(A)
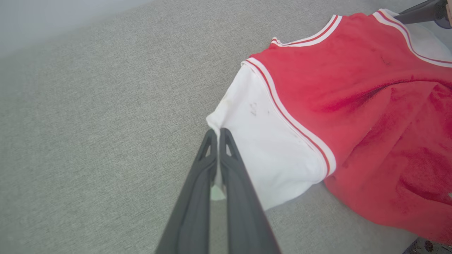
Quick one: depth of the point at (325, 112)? 20.6 cm
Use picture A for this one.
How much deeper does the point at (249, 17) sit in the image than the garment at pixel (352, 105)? 6.4 cm
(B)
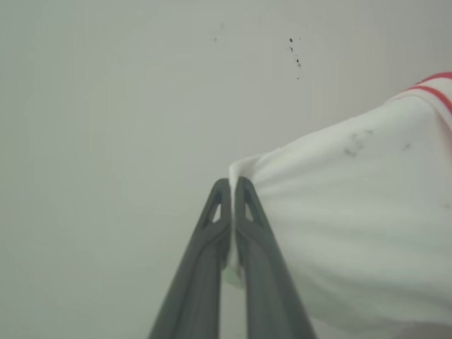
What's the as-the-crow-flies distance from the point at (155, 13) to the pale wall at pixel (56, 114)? 19.8 cm
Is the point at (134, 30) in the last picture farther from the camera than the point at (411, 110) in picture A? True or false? true
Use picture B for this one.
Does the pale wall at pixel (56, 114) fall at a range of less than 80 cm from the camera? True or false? true
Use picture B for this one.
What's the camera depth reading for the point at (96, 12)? 37.2 cm
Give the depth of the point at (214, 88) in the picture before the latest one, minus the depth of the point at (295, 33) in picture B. -16.3 cm
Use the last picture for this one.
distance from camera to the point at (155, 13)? 37.8 cm
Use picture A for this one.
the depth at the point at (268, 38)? 25.8 cm
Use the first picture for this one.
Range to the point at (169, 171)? 18.5 cm
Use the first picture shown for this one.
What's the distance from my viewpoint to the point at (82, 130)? 19.6 cm
